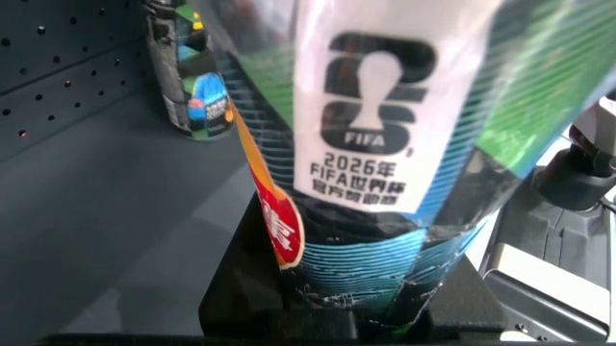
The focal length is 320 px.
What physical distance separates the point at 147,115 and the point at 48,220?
0.132 meters

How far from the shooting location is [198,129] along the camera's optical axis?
1.016 feet

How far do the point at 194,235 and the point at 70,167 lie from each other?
12.2cm

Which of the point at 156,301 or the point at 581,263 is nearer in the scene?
the point at 156,301

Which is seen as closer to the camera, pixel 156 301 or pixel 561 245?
pixel 156 301

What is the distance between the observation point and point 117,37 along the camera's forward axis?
0.284m

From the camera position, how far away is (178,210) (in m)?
0.270

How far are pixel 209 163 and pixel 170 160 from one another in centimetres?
3.5

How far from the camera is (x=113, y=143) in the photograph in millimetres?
293

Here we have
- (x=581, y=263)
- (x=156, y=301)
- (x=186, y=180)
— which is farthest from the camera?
(x=581, y=263)

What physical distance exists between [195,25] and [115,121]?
135 mm

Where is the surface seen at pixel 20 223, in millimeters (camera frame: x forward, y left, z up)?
(232, 210, -33)

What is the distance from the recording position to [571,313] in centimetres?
37.5

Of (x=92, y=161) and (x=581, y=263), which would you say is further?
(x=581, y=263)

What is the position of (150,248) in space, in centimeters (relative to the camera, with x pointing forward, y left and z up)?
(24.5, 12.1, -5.4)

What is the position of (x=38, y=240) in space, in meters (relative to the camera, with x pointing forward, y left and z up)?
(0.228, 0.193, -0.045)

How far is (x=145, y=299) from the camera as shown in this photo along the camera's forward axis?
22.3 centimetres

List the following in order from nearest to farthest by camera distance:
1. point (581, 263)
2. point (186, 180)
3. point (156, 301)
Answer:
1. point (156, 301)
2. point (186, 180)
3. point (581, 263)

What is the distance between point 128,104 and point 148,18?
116 mm

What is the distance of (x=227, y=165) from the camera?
31.2 centimetres

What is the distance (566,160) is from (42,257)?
60.0 centimetres

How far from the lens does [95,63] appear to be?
27.9cm

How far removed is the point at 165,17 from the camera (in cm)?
23.5
